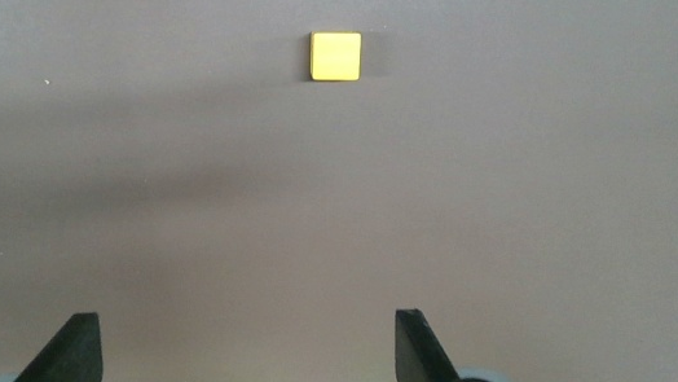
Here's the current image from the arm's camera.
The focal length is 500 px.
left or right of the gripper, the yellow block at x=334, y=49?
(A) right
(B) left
A
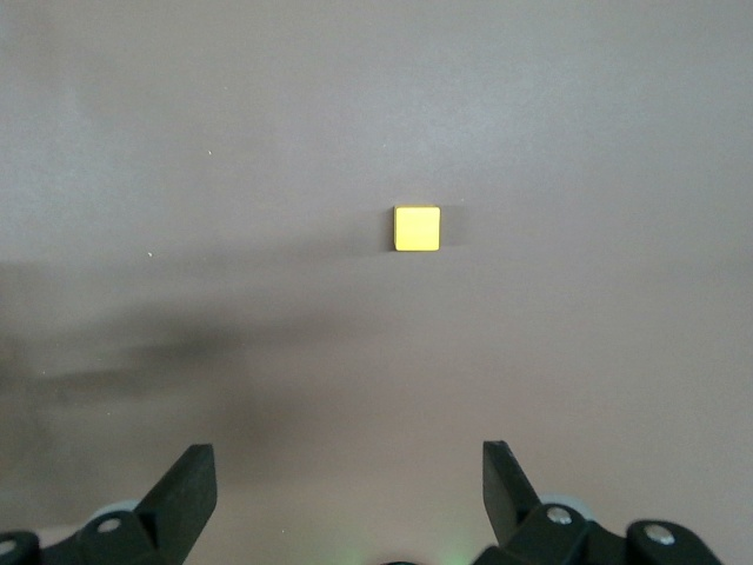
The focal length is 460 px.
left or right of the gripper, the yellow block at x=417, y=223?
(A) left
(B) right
B
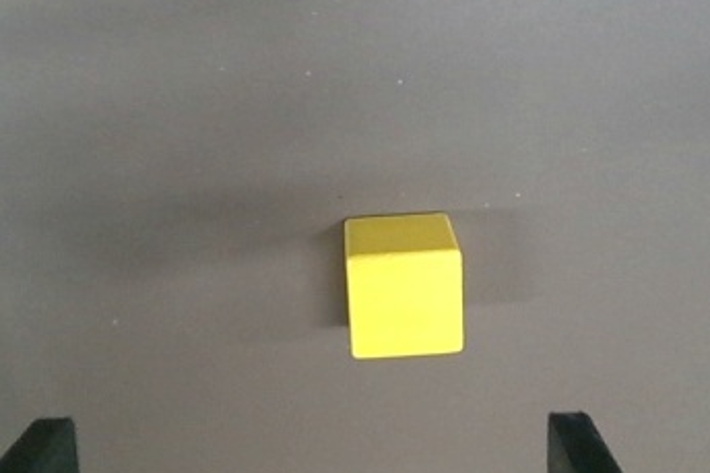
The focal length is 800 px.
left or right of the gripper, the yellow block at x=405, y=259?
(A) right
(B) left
A
